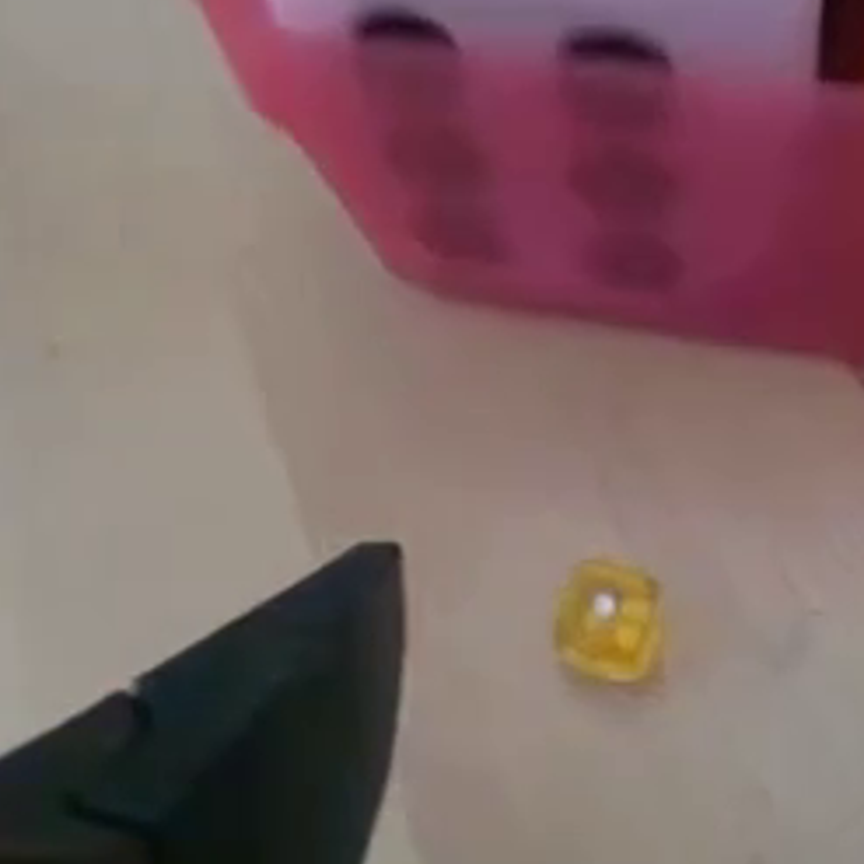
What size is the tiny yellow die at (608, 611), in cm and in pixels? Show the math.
True span ≈ 1.8 cm
Endpoints: (608, 561), (608, 683)
Span in the image = 683 - 561 = 122 px
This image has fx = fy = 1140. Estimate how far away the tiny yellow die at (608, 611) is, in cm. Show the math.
Depth = focal length · true span / span in the image = 1140 · 1.8 / 122 = 16.8 cm
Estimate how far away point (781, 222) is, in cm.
16.1
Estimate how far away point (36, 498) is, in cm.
19.7
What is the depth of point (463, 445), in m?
0.194
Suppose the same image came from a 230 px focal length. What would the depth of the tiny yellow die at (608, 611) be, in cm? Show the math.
Depth = focal length · true span / span in the image = 230 · 1.8 / 122 = 3.4 cm
